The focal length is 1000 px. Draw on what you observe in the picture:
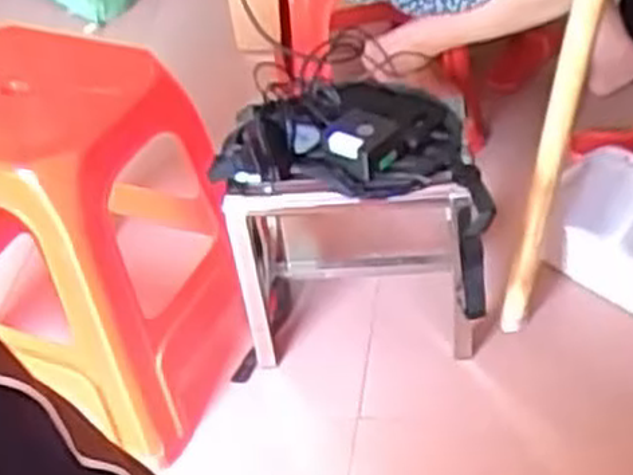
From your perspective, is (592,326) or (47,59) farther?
(592,326)

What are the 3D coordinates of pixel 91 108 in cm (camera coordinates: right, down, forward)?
(-27.4, -15.8, 123.4)

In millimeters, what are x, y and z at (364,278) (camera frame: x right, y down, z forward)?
(72, 62, 1488)

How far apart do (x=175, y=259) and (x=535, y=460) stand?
62.8cm

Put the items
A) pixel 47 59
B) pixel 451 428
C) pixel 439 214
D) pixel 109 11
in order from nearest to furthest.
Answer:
pixel 47 59, pixel 451 428, pixel 439 214, pixel 109 11

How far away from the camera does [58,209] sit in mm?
1128

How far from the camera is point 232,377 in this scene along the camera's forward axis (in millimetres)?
1452

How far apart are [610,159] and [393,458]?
0.559 metres

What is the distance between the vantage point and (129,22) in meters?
2.474

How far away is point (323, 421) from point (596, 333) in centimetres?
43.0

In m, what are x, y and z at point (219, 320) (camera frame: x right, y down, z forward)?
(-0.137, 0.117, 1.409)

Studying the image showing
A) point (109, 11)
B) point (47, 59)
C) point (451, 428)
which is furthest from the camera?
point (109, 11)

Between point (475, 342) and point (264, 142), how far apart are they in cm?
46.5

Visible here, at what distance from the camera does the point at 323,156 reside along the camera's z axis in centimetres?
126.1

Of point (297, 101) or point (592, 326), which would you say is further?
point (592, 326)

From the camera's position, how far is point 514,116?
190.7cm

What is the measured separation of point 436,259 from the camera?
1.459 meters

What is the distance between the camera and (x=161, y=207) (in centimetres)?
149.2

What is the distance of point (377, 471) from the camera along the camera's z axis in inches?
54.63

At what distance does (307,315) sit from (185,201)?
9.99 inches

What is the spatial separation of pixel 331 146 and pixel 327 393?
40.9 centimetres

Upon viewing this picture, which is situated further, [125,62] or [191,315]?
[191,315]

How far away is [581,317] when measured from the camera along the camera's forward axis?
4.888 feet
